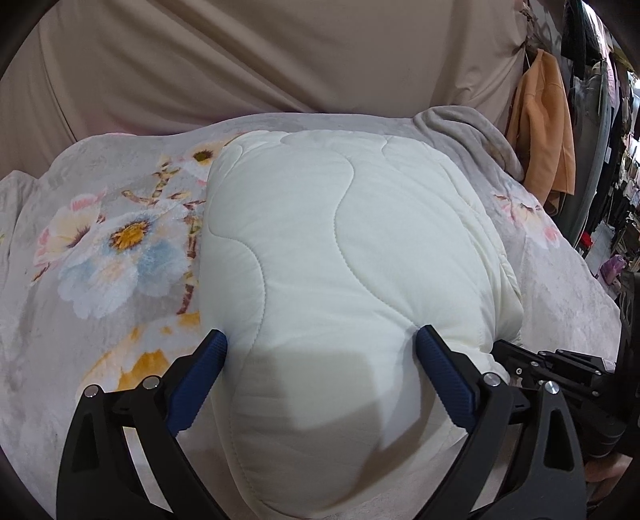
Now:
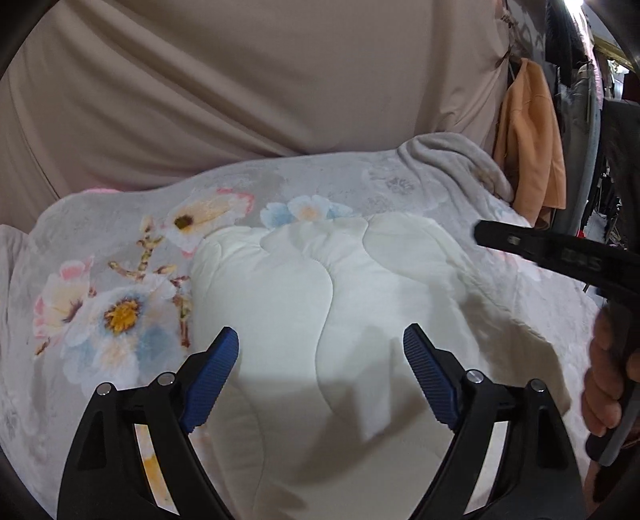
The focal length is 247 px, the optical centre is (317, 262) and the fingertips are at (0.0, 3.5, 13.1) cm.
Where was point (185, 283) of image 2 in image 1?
[199, 206]
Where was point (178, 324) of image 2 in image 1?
[186, 238]
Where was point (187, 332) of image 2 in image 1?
[194, 245]
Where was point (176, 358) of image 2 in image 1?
[179, 268]
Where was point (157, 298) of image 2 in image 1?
[168, 218]
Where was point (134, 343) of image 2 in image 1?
[137, 257]
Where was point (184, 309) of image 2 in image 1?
[194, 227]
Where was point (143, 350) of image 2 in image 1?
[145, 263]
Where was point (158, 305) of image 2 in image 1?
[168, 224]
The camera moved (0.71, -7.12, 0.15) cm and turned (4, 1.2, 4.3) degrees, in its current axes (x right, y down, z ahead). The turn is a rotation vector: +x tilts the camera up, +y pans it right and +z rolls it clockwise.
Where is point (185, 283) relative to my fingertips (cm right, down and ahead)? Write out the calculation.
In image 1: (199, 206)
Lens distortion: too large to triangulate
Depth by eye ≈ 29.7 cm
Right of the camera ≈ -17.7 cm
Down from the camera ≈ 2.8 cm
Offset = (right, down, depth) - fingertips = (-17.7, 2.8, 29.7) - (0.0, 3.5, 13.1) = (-17.7, -0.7, 16.6) cm
Between the fingers? no
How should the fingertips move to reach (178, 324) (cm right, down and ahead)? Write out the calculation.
In image 1: (186, 238)
Lens distortion: too large to triangulate
Depth by eye ≈ 25.4 cm
Right of the camera ≈ -16.6 cm
Down from the camera ≈ 7.3 cm
Offset = (right, down, depth) - fingertips = (-16.6, 7.3, 25.4) - (0.0, 3.5, 13.1) = (-16.6, 3.8, 12.3) cm
Between the fingers? no
